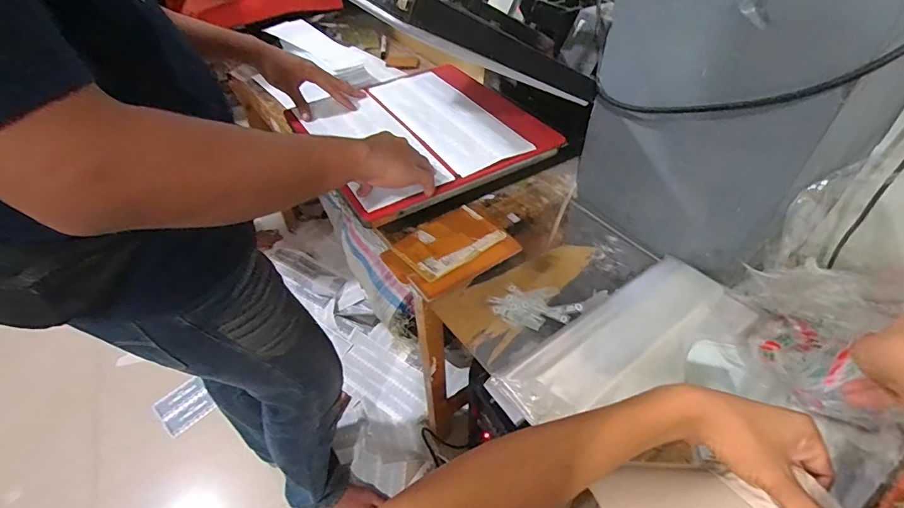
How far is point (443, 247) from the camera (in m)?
0.72
